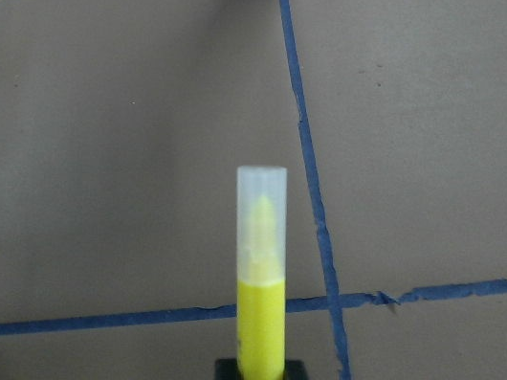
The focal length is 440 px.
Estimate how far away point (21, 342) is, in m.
0.39
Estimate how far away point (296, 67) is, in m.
0.44
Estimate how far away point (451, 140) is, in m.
0.38
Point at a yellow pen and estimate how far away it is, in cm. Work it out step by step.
Pixel: (261, 184)
Opposite edges: (237, 273), (284, 273)
Size in the image = 284 - 237 = 47 px
Real size ≈ 1.4 cm
Distance from the camera = focal length * real size / size in the image = 440 * 1.4 / 47 = 13.1 cm
